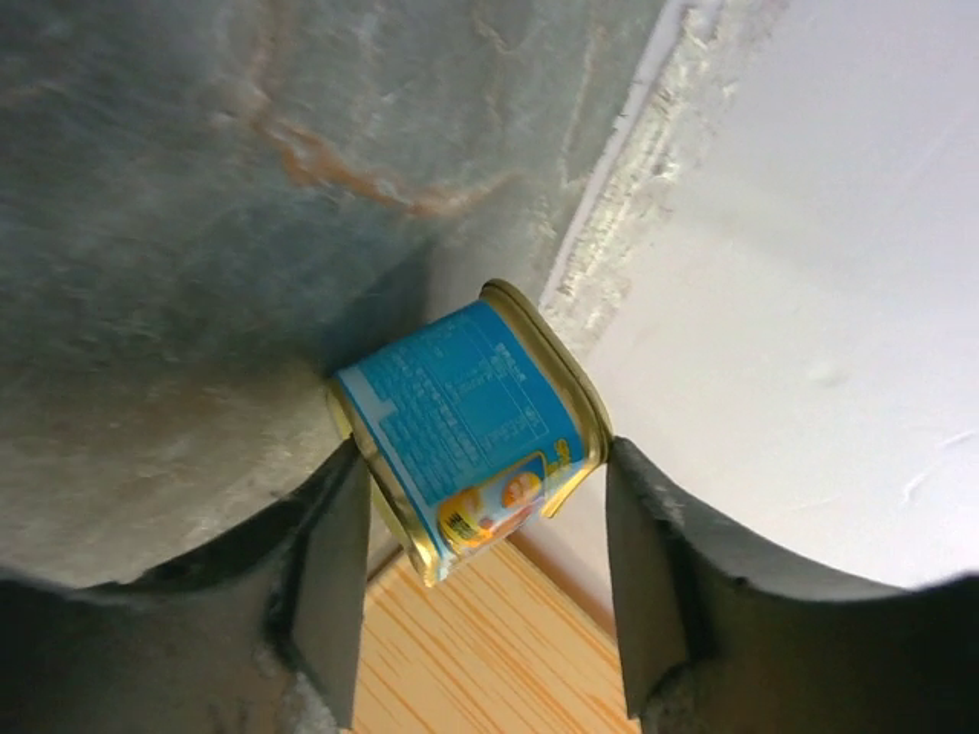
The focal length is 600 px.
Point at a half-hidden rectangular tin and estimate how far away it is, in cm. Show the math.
Location: (478, 421)
Opposite edges: (416, 333), (527, 518)
Size in pixels = √((527 - 416)² + (518 - 333)²) = 216 px
True size ≈ 4.9 cm
Depth = focal length × true size / size in pixels = 600 × 4.9 / 216 = 13.6 cm
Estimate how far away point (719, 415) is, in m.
0.239
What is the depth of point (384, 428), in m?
0.127
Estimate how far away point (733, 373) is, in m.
0.221
